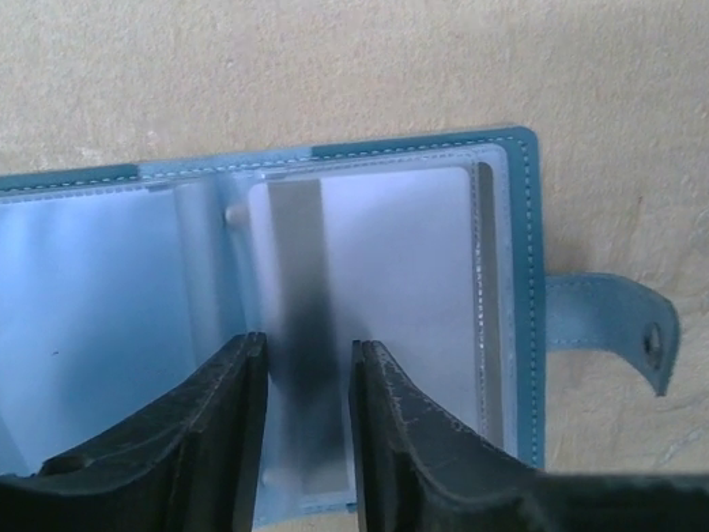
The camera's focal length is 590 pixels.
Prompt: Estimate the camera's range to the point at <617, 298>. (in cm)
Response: It's roughly 16.1 centimeters from the lens.

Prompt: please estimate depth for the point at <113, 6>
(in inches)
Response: Estimated at 5.4 inches.

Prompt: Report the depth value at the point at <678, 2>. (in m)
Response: Estimated at 0.150 meters.

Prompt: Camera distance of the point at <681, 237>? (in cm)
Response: Approximately 16.5 centimeters.

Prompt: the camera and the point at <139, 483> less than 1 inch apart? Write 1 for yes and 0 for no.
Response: 0

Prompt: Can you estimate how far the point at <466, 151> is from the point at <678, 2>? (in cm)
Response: approx 6.7 centimeters

